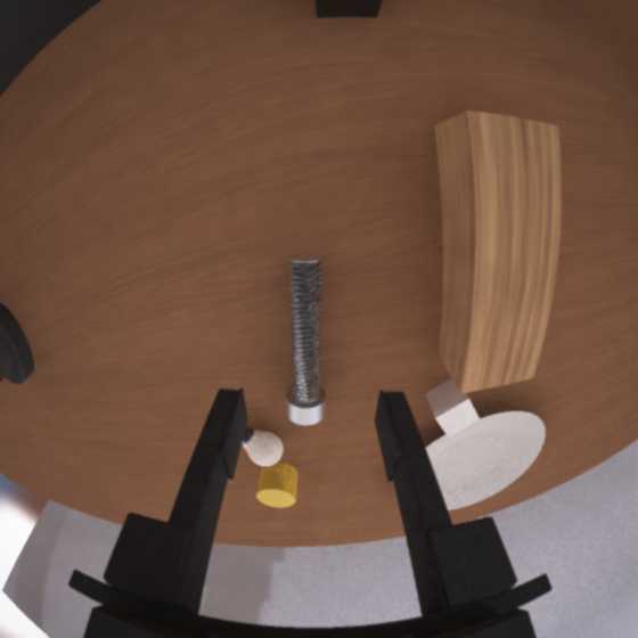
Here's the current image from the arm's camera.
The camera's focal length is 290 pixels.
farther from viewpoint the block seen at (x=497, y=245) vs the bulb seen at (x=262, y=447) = the bulb
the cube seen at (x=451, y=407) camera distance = 17 cm
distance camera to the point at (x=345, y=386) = 19 cm
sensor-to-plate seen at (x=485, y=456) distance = 22 cm
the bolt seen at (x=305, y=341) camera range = 15 cm
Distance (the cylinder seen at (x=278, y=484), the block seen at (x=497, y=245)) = 22 cm
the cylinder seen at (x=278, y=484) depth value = 20 cm
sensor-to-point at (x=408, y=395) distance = 19 cm
